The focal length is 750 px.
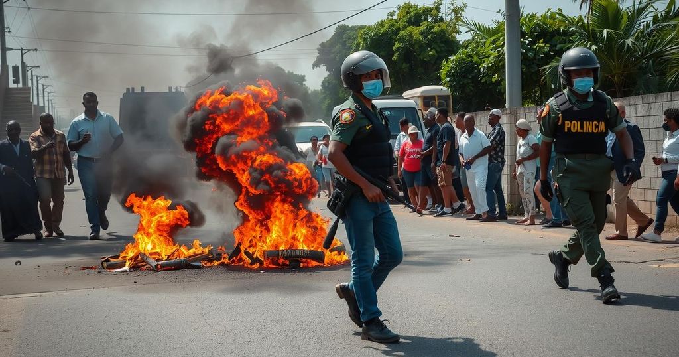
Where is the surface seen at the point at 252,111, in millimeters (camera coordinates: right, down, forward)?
(-984, -766, 8508)

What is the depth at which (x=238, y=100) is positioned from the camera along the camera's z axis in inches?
333

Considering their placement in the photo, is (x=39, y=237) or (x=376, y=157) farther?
(x=39, y=237)

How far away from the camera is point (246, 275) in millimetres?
7438

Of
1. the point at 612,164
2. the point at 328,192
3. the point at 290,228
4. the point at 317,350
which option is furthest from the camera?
the point at 328,192

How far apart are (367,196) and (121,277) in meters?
3.77

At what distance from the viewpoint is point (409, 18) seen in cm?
4100

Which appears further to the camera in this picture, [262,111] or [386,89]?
[262,111]

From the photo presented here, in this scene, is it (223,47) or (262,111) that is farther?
(223,47)

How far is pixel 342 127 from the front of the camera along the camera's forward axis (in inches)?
189

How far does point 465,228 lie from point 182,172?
14.3ft

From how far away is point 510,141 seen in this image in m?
13.8

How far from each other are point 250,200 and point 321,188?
14.3m

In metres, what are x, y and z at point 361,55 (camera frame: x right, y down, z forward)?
(0.15, -0.83, 5.02)

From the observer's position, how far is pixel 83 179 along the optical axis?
10.9m

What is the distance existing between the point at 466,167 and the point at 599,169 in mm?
6630

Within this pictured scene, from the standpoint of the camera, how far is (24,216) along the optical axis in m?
11.3

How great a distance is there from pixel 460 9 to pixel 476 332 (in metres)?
30.0

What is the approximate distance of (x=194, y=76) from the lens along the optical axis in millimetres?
11969

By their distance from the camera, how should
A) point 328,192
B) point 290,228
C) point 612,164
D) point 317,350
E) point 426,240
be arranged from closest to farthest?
point 317,350
point 612,164
point 290,228
point 426,240
point 328,192

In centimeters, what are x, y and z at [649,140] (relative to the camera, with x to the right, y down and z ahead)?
(442, -54, 1067)

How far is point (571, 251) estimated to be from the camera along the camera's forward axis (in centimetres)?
615

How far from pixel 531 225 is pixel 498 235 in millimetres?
1393
